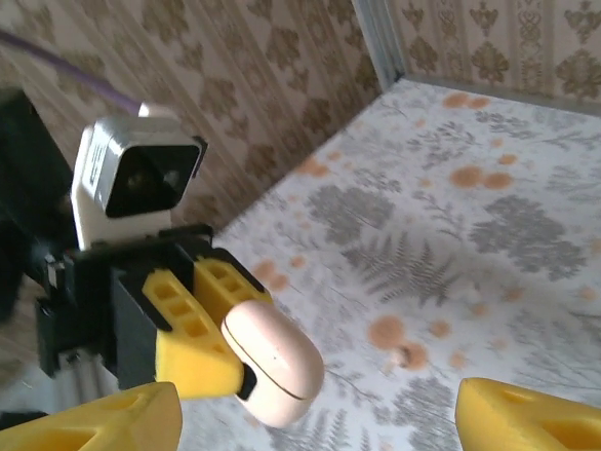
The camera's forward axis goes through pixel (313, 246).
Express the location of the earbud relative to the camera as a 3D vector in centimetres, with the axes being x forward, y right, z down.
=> [40.9, 9.1, 11.2]
